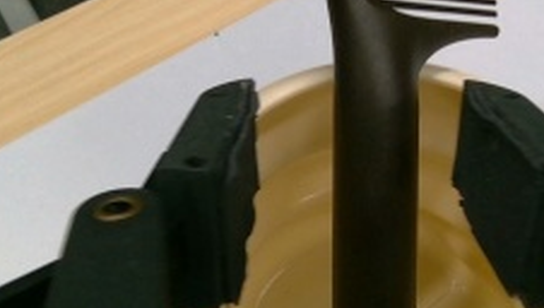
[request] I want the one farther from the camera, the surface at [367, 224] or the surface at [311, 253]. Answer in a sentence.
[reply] I'd go with the surface at [311, 253].
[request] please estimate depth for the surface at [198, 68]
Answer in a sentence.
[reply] The camera is 26.2 cm from the surface at [198, 68].
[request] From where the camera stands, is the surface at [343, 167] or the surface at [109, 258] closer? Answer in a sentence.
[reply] The nearer one is the surface at [109, 258].
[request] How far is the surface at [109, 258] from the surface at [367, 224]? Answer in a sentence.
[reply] That's roughly 4.9 cm.
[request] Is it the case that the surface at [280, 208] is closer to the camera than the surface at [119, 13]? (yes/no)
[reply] Yes
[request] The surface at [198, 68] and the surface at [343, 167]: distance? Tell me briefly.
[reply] Close to 17.5 cm.
